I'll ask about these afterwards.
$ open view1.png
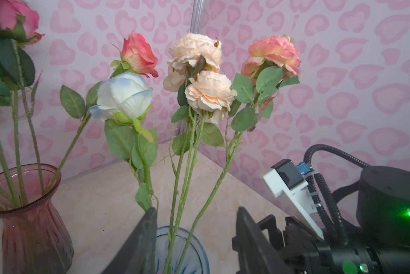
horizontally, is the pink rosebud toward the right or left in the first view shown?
left

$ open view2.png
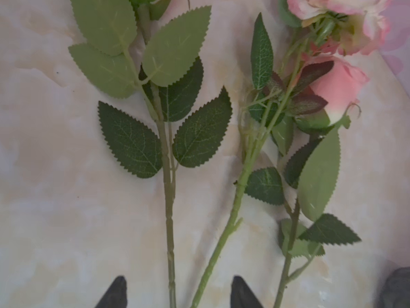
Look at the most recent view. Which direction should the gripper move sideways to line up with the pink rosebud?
right

